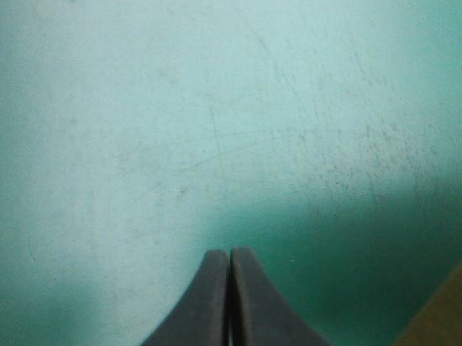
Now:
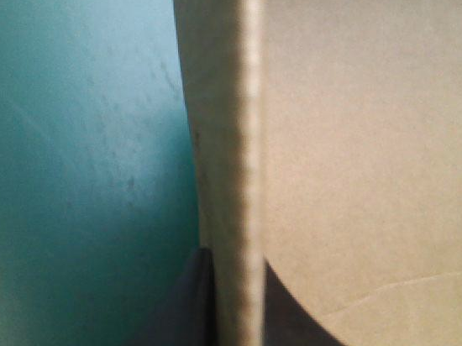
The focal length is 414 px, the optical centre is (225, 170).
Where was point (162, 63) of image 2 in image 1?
[363, 60]
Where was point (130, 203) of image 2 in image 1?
[348, 150]
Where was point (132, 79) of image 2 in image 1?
[346, 65]
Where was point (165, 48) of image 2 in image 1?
[364, 51]
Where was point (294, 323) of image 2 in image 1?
on the gripper
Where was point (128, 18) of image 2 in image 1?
[342, 24]
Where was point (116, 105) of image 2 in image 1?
[337, 79]
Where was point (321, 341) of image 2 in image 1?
on the gripper
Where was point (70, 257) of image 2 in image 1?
[312, 179]
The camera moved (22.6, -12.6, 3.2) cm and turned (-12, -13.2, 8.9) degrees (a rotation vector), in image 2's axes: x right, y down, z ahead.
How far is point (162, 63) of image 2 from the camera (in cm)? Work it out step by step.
Same point in image 1: (363, 60)
Lens distortion: small
Corrected for the turn = (363, 60) rotated by (12, 13.2, -8.9) degrees = (469, -93)
Disparity in x = 469 - 162 = 307 px
Pixels from centre = 469 - 225 = 244 px
Depth = (focal length * move right - pixels from centre * move ahead) / disparity = (414 * 22.6 - 244 * 3.2) / 307 = (9356.4 - 780.8) / 307 = 8575.6 / 307 = 27.9 cm
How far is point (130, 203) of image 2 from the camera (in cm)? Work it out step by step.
Same point in image 1: (348, 150)
Lens distortion: small
Corrected for the turn = (348, 150) rotated by (12, 13.2, -8.9) degrees = (456, 24)
Disparity in x = 456 - 130 = 326 px
Pixels from centre = 456 - 225 = 231 px
Depth = (focal length * move right - pixels from centre * move ahead) / disparity = (414 * 22.6 - 231 * 3.2) / 326 = (9356.4 - 739.2) / 326 = 8617.2 / 326 = 26.4 cm
